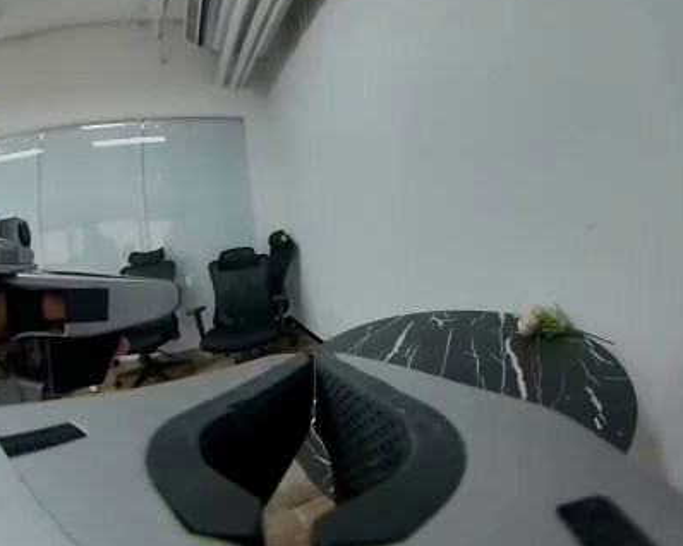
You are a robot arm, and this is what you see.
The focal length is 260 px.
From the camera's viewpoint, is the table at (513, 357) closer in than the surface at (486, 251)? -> yes
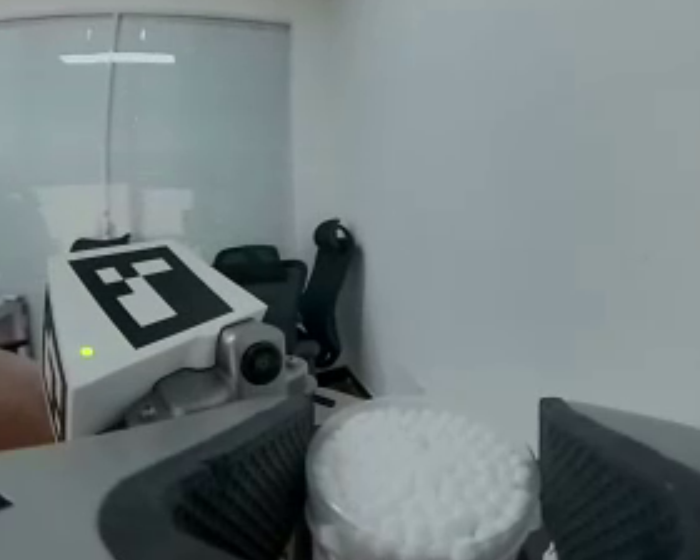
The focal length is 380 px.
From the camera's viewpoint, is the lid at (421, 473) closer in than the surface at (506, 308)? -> yes
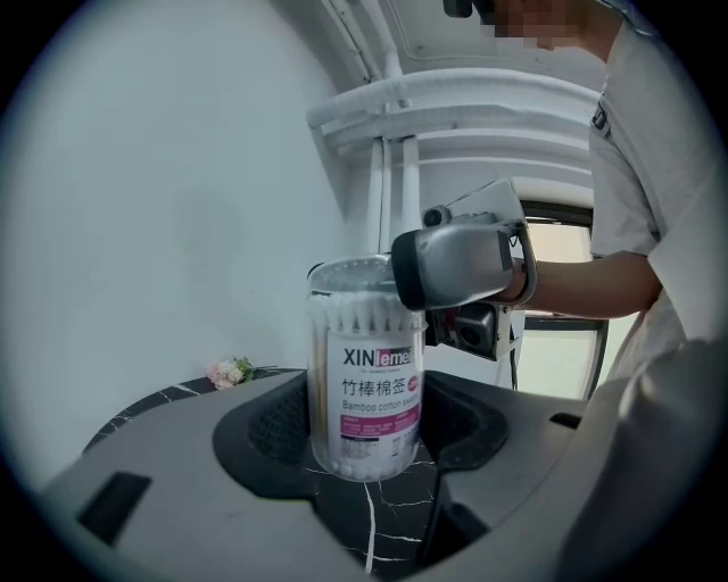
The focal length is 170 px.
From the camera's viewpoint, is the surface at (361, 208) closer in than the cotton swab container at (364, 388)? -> no
